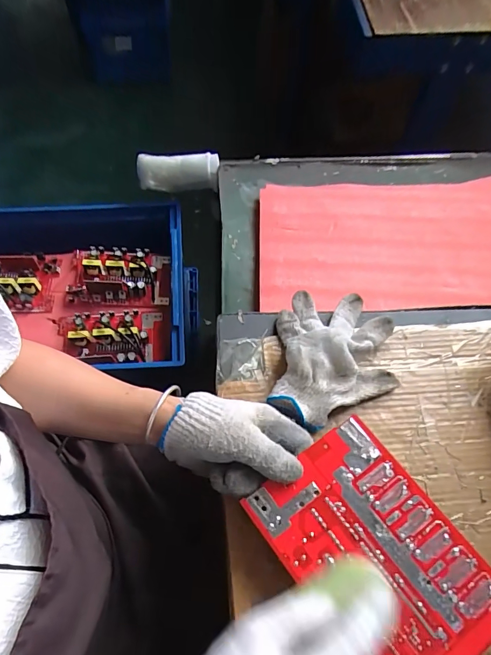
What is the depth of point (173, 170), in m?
0.749
